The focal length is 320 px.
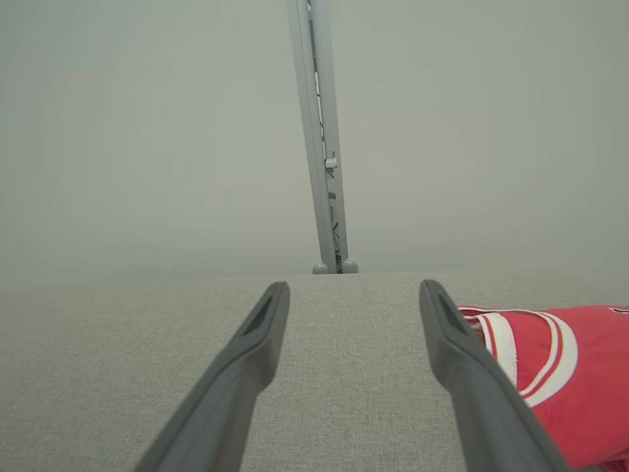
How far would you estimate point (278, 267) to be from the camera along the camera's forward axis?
32.44 inches

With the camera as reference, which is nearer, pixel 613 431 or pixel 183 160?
pixel 613 431

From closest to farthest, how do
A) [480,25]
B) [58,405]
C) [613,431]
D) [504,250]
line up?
1. [613,431]
2. [58,405]
3. [480,25]
4. [504,250]

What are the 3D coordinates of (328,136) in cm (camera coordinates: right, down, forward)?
(3.1, -21.2, 70.5)

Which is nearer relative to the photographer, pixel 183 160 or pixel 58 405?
pixel 58 405

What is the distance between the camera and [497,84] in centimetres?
60.8

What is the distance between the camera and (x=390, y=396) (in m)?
0.261

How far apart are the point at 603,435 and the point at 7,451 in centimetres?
44.4

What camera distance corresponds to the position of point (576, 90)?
58.0cm

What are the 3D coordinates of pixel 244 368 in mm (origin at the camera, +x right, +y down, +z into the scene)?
(-17, 31, 77)

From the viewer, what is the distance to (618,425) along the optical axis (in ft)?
0.541

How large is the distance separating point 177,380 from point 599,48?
33.39 inches

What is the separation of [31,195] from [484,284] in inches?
40.51

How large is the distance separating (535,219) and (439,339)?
760 millimetres

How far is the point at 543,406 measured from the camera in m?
0.191

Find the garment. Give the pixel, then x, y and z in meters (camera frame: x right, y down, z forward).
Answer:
(626, 373), at (0.218, 0.096, 0.192)

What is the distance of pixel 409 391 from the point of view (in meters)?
0.263

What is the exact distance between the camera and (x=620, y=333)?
0.227 meters
